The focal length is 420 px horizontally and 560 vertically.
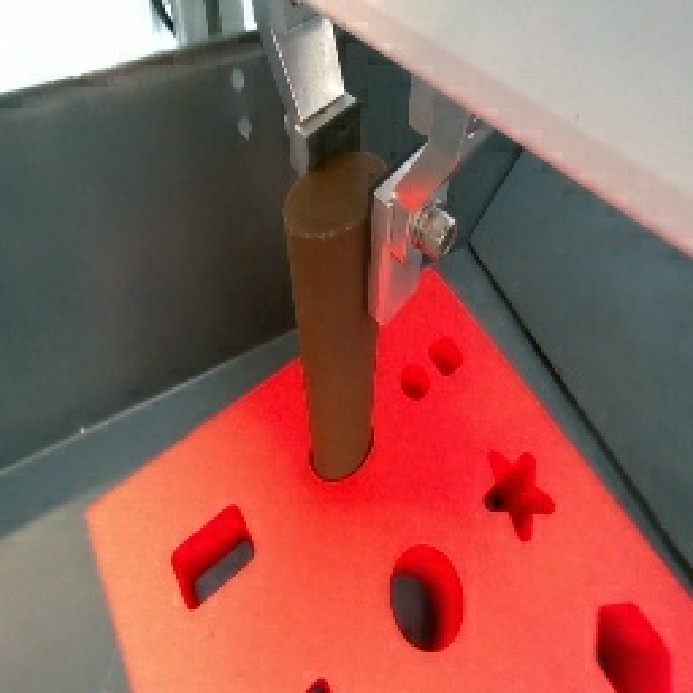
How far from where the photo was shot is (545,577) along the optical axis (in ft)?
0.669

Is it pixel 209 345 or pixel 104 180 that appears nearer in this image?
pixel 104 180

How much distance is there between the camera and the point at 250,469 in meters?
0.218

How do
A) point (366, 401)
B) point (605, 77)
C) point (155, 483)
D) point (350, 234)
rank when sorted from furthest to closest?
point (155, 483)
point (366, 401)
point (350, 234)
point (605, 77)

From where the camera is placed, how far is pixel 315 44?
0.413 ft

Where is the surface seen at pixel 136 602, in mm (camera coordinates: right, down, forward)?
(-91, 87, 188)

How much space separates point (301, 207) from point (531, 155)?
27.6cm

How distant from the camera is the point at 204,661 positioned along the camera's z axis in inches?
7.09

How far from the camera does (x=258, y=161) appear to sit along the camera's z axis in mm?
250

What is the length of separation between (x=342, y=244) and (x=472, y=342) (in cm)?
16.3

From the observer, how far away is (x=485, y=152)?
0.328 m

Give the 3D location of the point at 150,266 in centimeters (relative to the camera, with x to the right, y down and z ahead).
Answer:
(-11.1, -3.5, 24.7)

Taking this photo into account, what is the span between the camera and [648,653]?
7.95 inches

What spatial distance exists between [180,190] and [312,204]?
0.458 feet

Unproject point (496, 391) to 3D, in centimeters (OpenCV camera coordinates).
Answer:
(9.3, 2.0, 24.8)

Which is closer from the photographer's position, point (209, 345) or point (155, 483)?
point (155, 483)

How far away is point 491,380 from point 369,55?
161mm

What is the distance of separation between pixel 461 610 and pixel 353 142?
0.537 ft

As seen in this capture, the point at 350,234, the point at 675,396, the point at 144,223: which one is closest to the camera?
the point at 350,234

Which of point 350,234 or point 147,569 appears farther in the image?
point 147,569

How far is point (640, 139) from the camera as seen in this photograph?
59 millimetres

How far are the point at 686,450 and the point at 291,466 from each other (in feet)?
0.799

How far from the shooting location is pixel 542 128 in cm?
6.7
